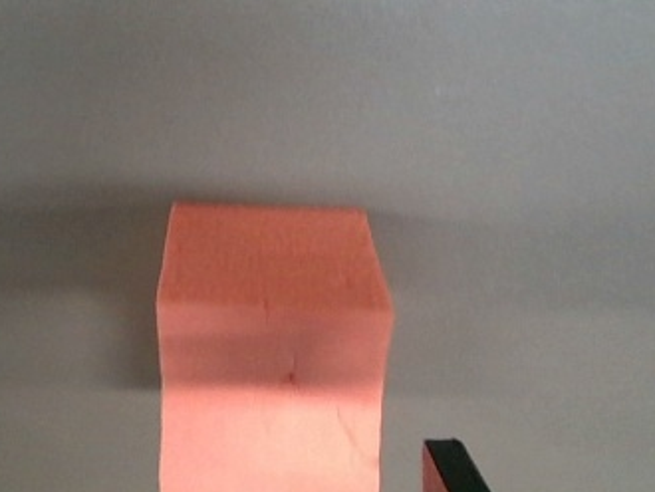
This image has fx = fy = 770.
So how far away from us is the point at [251, 241] in this picture? Reply in plain English.
Answer:
The camera is separated from the point at [251, 241] by 21.9 centimeters.
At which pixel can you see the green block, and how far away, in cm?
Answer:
I'd need a view that shows the green block, and this one doesn't.
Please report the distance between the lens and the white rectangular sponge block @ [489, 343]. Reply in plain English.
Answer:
I can't answer that: there isn't a white rectangular sponge block in the photo.
